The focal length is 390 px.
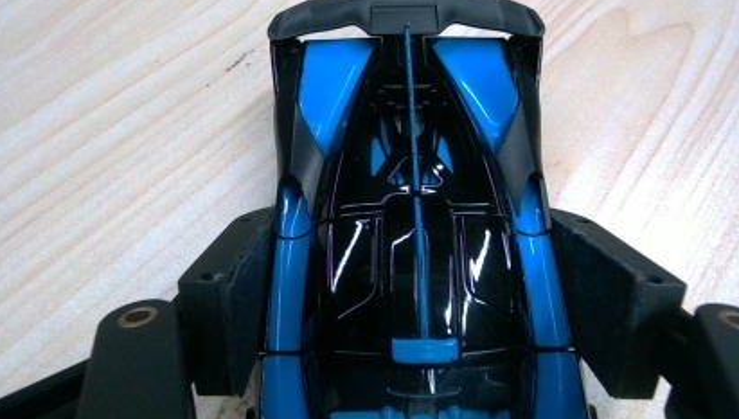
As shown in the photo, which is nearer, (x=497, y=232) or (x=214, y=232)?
(x=497, y=232)

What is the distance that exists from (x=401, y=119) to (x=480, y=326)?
46mm

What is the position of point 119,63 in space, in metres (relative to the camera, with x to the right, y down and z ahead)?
(-0.090, -0.053, 0.141)

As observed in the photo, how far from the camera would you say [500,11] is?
0.287 ft

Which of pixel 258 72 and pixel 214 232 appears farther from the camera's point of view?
pixel 258 72

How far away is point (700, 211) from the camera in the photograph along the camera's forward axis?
0.11m

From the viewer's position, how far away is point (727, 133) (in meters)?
0.12

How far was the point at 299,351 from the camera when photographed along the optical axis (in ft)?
0.24

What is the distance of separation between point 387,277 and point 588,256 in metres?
0.04

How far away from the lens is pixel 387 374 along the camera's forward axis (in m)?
0.07

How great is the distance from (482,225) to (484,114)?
0.081 ft

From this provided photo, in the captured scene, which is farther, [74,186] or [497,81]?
[74,186]

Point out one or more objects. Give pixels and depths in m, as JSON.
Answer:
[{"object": "car", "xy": [416, 171], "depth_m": 0.081}]

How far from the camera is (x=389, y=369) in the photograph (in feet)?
0.24

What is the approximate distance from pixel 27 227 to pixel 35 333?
0.03m

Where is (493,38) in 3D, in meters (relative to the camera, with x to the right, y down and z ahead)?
(0.029, -0.039, 0.089)

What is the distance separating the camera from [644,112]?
126mm

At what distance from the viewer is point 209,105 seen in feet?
0.43
